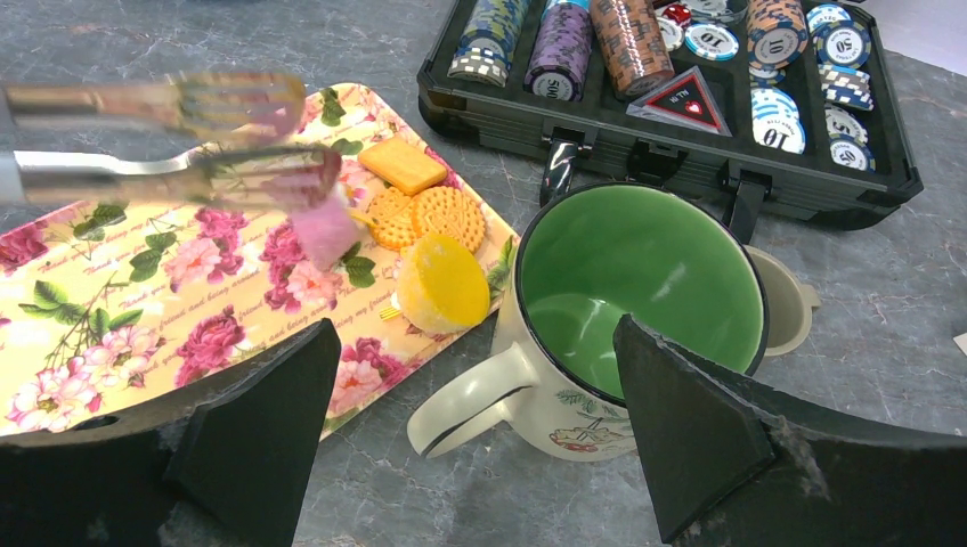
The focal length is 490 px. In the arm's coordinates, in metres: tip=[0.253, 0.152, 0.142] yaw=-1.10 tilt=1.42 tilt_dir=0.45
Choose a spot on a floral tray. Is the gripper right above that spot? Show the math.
Floral tray: pixel (152, 291)
Spot straight below the gripper: (468, 375)
Gap right in the image ≈ -0.181 m
Gap up in the image ≈ 0.076 m
Image right, in the arm's axes = (cos(yaw), sin(yaw)) = (cos(-1.10), sin(-1.10)) = (0.454, -0.891)
Image up, in the arm's axes = (-sin(yaw), cos(yaw)) = (0.891, 0.454)
Move = gap right × image right + gap up × image up = -0.181 × (0.454, -0.891) + 0.076 × (0.891, 0.454) = (-0.014, 0.196) m
New position = tip + move = (0.253, 0.152) + (-0.014, 0.196) = (0.239, 0.348) m
Distance to move = √((-0.014)² + 0.196²) = 0.196 m
Lined up (within 0.02 m)? 0.196 ≥ 0.02, so no
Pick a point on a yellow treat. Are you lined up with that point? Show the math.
Yellow treat: pixel (393, 158)
Spot straight below the gripper: (468, 375)
Gap right in the image ≈ -0.048 m
Gap up in the image ≈ 0.173 m
Image right, in the arm's axes = (cos(yaw), sin(yaw)) = (cos(-1.10), sin(-1.10)) = (0.454, -0.891)
Image up, in the arm's axes = (-sin(yaw), cos(yaw)) = (0.891, 0.454)
Move = gap right × image right + gap up × image up = -0.048 × (0.454, -0.891) + 0.173 × (0.891, 0.454) = (0.132, 0.121) m
New position = tip + move = (0.253, 0.152) + (0.132, 0.121) = (0.385, 0.273) m
Distance to move = √(0.132² + 0.121²) = 0.179 m
Lined up (within 0.02 m)? 0.179 ≥ 0.02, so no
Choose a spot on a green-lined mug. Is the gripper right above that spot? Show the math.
Green-lined mug: pixel (626, 251)
Spot straight below the gripper: (468, 375)
Gap right in the image ≈ 0.080 m
Gap up in the image ≈ 0.076 m
Image right, in the arm's axes = (cos(yaw), sin(yaw)) = (cos(-1.10), sin(-1.10)) = (0.454, -0.891)
Image up, in the arm's axes = (-sin(yaw), cos(yaw)) = (0.891, 0.454)
Move = gap right × image right + gap up × image up = 0.080 × (0.454, -0.891) + 0.076 × (0.891, 0.454) = (0.104, -0.037) m
New position = tip + move = (0.253, 0.152) + (0.104, -0.037) = (0.357, 0.115) m
Distance to move = √(0.104² + (-0.037)²) = 0.110 m
Lined up (within 0.02 m)? 0.110 ≥ 0.02, so no
